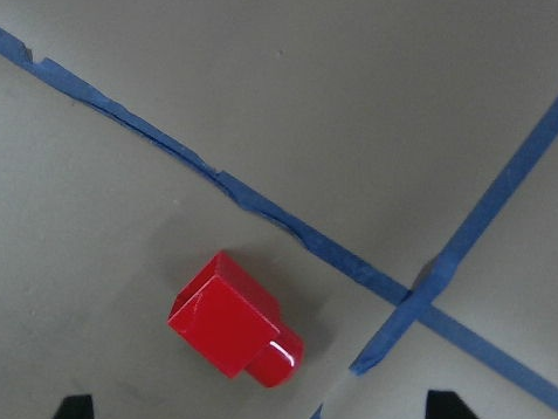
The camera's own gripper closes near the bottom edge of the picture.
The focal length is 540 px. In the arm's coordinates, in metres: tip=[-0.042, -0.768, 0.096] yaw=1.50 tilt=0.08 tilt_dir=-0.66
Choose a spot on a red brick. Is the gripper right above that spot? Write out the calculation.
Red brick: pixel (235, 320)
Spot straight below the gripper: (253, 331)
Gap right in the picture ~ -0.007 m
Gap up in the picture ~ 0.004 m
Picture right, in the arm's axes = (cos(yaw), sin(yaw)) = (cos(1.50), sin(1.50)) = (0.071, 0.997)
Picture up, in the arm's axes = (-sin(yaw), cos(yaw)) = (-0.997, 0.071)
Move = gap right * picture right + gap up * picture up = -0.007 * (0.071, 0.997) + 0.004 * (-0.997, 0.071) = (-0.004, -0.007) m
New position = tip + move = (-0.042, -0.768) + (-0.004, -0.007) = (-0.046, -0.775) m
Distance to move = sqrt((-0.004)**2 + (-0.007)**2) = 0.008 m
Lined up (within 0.02 m)? 0.008 < 0.02, so yes
